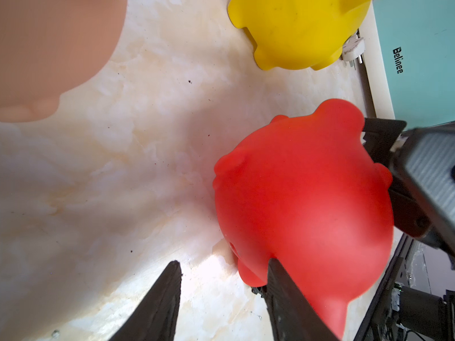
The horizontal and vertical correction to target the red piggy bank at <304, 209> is four centimetres right and three centimetres up.
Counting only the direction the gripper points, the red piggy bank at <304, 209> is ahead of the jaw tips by one centimetre.
